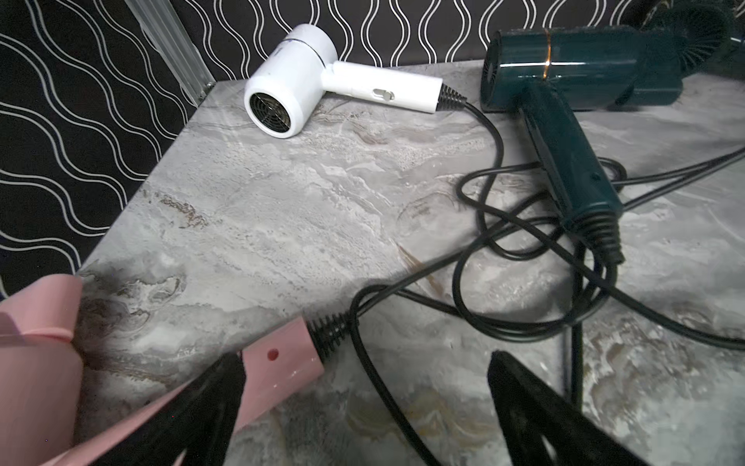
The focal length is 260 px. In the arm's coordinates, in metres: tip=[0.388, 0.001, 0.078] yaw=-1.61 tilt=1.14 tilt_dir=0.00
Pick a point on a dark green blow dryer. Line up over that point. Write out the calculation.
Dark green blow dryer: pixel (552, 72)
Going straight down, the gripper lands at: (377, 393)
Offset right in the image ≈ 0.161 m
Offset up in the image ≈ 0.212 m
Image right, in the arm's axes = (cos(yaw), sin(yaw)) = (cos(-1.61), sin(-1.61)) = (-0.039, -0.999)
Image up, in the arm's axes = (-sin(yaw), cos(yaw)) = (0.999, -0.039)
Move = offset right · image right + offset up · image up = 0.161 · (-0.039, -0.999) + 0.212 · (0.999, -0.039) = (0.206, -0.169) m
Target = tip + move = (0.388, 0.001) + (0.206, -0.169) = (0.594, -0.168) m
Length of the move = √(0.206² + (-0.169)²) = 0.266 m
Lined up already (within 0.02 m)? 0.266 ≥ 0.02, so no
